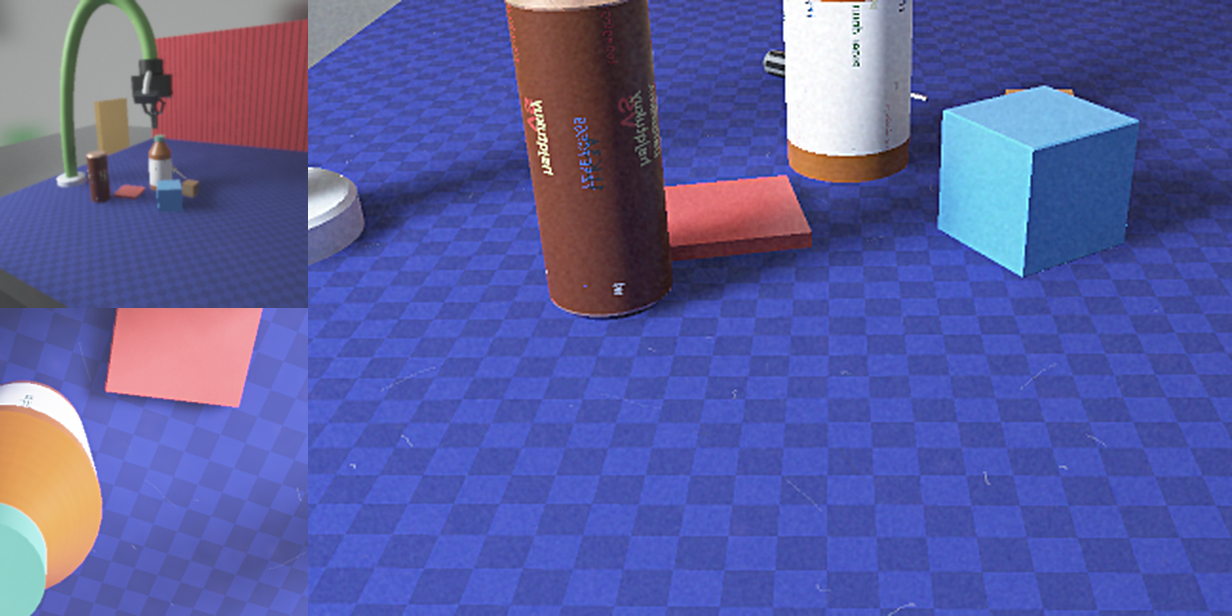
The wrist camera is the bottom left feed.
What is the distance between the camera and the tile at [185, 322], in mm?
248 mm.
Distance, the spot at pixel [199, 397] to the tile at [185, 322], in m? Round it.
0.04 m.
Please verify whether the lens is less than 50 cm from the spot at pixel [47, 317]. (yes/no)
Yes.
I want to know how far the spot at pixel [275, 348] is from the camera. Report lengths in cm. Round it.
27 cm.
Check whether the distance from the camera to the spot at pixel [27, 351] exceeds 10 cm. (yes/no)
Yes.
